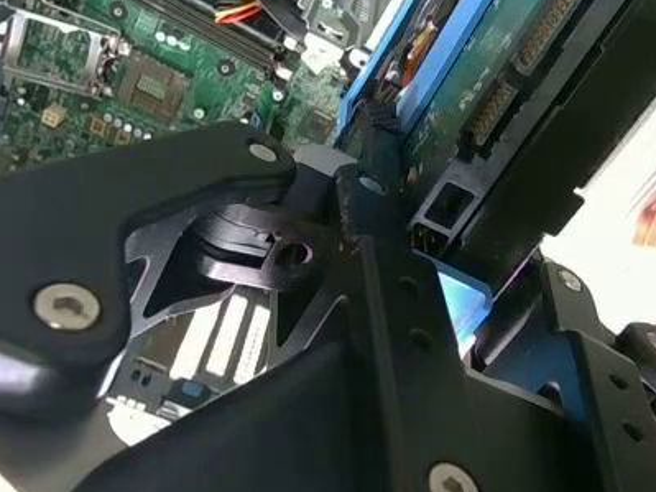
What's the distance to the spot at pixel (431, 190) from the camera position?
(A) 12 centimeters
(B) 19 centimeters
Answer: (A) 12 centimeters
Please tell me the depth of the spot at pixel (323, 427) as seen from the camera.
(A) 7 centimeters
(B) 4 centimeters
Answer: (A) 7 centimeters
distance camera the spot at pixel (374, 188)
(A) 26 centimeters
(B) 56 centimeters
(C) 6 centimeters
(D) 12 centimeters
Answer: (D) 12 centimeters
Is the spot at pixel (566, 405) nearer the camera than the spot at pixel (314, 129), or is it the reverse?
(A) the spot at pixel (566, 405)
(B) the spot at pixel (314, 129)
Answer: (A) the spot at pixel (566, 405)
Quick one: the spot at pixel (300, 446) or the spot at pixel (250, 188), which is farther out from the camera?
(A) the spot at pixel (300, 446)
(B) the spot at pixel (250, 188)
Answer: (B) the spot at pixel (250, 188)
